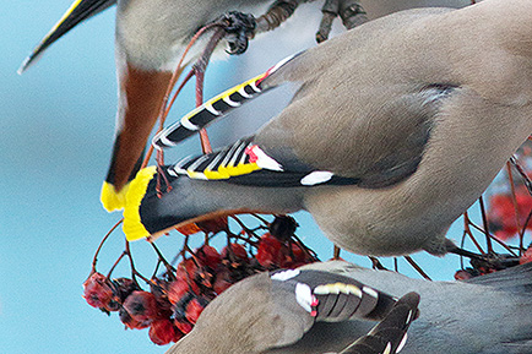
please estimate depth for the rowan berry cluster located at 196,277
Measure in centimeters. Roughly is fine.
66 centimeters, roughly.
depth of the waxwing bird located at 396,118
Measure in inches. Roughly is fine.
Looks like 25 inches.
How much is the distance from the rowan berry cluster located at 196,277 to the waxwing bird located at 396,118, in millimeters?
Around 87 millimeters.
